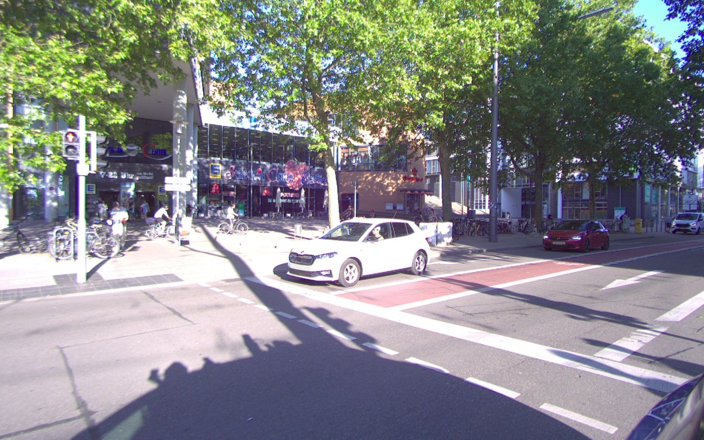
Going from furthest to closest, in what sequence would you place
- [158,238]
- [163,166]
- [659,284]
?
[163,166], [158,238], [659,284]

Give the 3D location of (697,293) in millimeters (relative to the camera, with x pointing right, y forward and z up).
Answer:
(6430, 7698, -1319)

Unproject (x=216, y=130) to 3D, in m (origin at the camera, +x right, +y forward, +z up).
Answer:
(-15.72, 45.57, 10.00)

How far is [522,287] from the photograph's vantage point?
8515mm

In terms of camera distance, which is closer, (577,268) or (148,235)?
(577,268)

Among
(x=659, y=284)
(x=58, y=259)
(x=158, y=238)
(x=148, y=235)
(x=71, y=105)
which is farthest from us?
(x=148, y=235)

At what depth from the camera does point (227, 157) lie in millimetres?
42699

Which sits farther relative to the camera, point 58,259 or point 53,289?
point 58,259

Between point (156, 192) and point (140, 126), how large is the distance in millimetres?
11987

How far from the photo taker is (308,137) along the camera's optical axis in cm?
1718

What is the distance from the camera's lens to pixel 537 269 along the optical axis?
11.2 m

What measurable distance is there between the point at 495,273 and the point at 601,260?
18.0 ft

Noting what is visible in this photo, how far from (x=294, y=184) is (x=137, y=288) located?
132ft

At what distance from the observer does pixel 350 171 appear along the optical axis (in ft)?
169

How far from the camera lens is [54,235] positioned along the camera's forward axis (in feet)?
36.5

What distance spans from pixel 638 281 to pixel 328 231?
7196mm

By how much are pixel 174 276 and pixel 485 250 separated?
1261 centimetres

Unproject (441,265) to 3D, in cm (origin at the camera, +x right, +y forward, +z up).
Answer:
(268, 1212, -130)

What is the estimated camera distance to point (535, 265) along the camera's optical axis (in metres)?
12.2

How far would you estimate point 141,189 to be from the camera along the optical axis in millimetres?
33317

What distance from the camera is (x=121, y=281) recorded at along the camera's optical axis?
344 inches

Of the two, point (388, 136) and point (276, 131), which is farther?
point (388, 136)

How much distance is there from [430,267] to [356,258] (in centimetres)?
345
